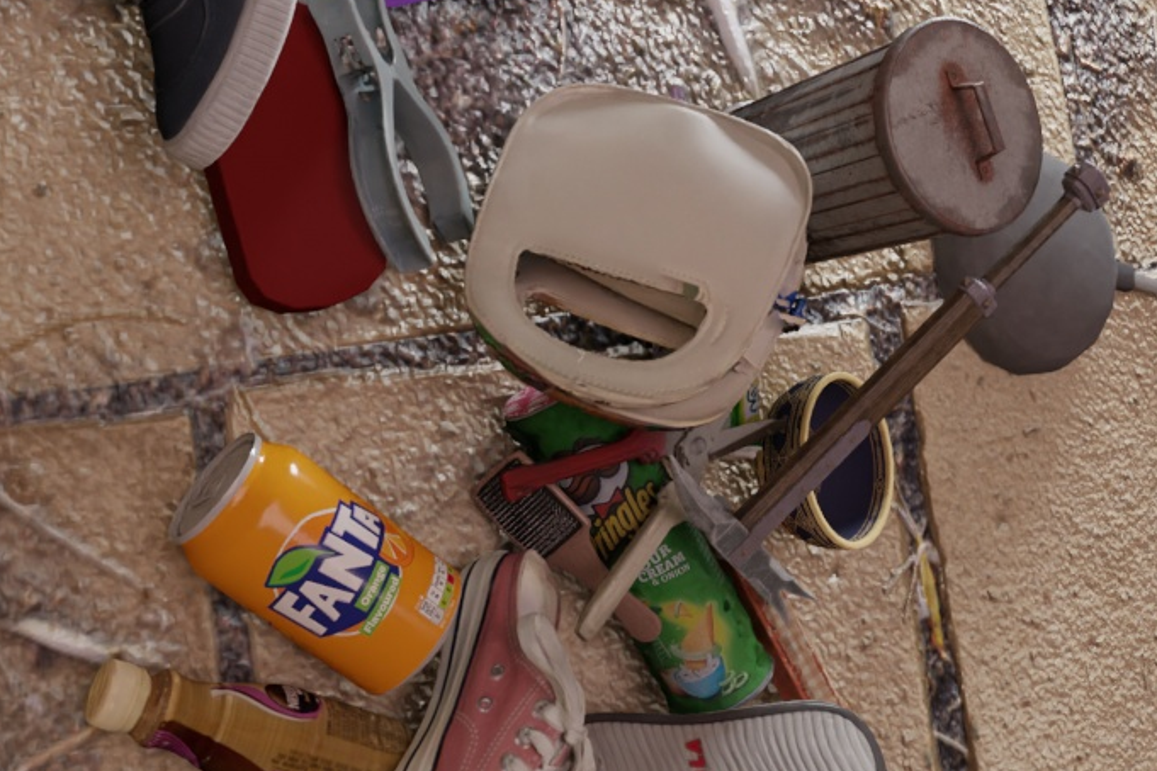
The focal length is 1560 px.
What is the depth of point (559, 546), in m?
0.89
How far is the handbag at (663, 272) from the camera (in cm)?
89.6
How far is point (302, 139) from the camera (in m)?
0.83
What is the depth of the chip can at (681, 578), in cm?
92.8
